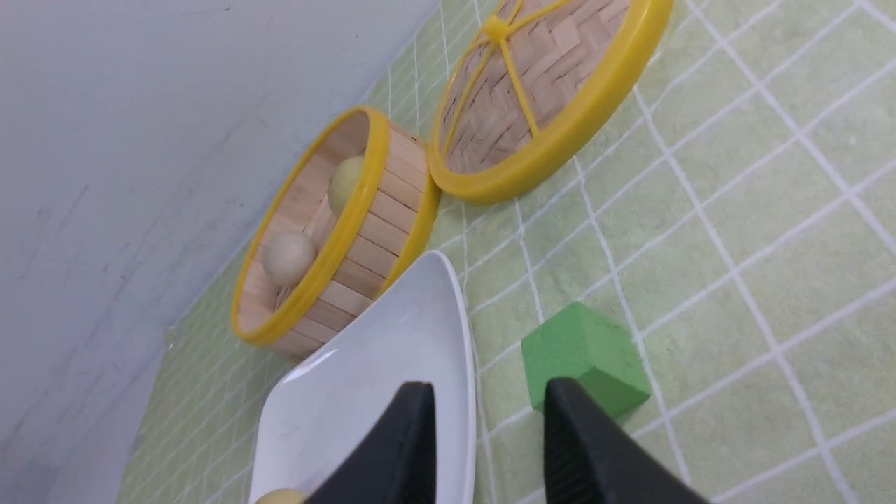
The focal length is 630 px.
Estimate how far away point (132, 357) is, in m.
1.160
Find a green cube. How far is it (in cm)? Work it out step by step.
Pixel: (579, 345)
Opposite edges: (528, 384), (635, 345)
Apparent size = sqrt((635 - 528)^2 + (384 - 345)^2) = 114 px
Physical size: about 4.9 cm
Depth = focal length * physical size / apparent size = 630 * 4.9 / 114 = 27.1 cm
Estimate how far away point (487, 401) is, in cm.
33.6
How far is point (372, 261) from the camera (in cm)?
46.2
